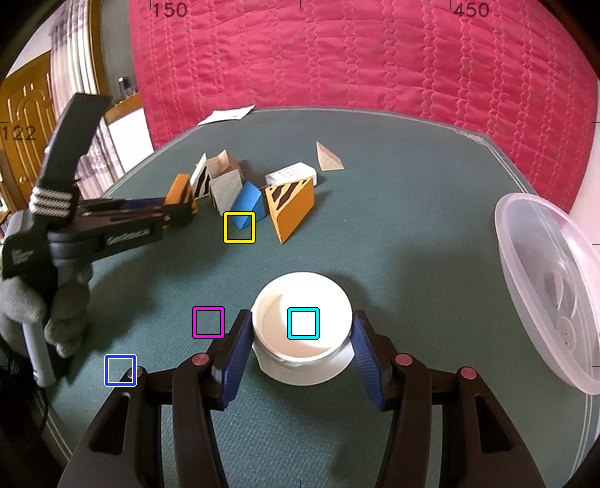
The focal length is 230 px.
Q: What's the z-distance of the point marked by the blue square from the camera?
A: Estimated at 11.4 cm.
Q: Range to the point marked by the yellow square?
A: Estimated at 20.2 cm.
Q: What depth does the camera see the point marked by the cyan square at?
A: 11.5 cm, roughly.
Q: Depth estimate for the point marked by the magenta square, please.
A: About 14.1 cm from the camera.
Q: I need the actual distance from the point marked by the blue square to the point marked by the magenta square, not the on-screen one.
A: Around 8.4 cm, point to point.
